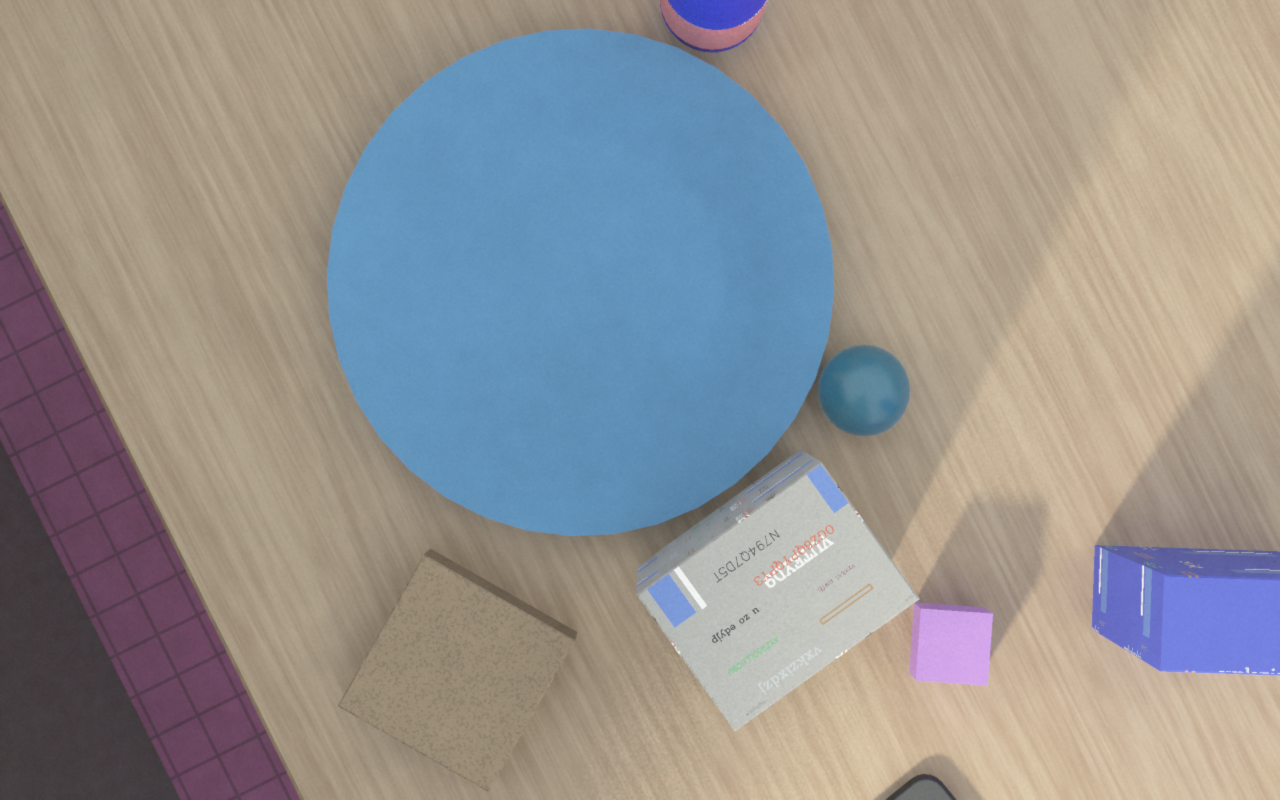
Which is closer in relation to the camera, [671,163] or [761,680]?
[761,680]

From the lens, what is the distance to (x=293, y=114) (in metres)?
1.34

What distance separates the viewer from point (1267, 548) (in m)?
1.34

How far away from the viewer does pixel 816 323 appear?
1320mm

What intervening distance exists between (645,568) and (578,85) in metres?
0.23

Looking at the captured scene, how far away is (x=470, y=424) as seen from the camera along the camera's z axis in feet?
4.38

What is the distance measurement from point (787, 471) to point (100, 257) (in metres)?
0.34

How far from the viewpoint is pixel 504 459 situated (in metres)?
1.33

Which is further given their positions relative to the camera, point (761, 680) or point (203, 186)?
point (203, 186)

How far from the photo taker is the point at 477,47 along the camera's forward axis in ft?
4.40

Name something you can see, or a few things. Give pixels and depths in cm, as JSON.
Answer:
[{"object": "plate", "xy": [580, 282], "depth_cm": 133.9}]

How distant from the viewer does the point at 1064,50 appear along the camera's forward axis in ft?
4.40

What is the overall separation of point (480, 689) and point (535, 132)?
10.28 inches

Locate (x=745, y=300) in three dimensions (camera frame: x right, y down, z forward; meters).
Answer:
(0.049, -0.047, 1.335)

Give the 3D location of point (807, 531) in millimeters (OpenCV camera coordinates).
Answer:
(70, 55, 1182)

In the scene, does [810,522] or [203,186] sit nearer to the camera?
[810,522]

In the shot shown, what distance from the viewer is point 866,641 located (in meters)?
1.34

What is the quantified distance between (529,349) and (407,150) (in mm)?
109
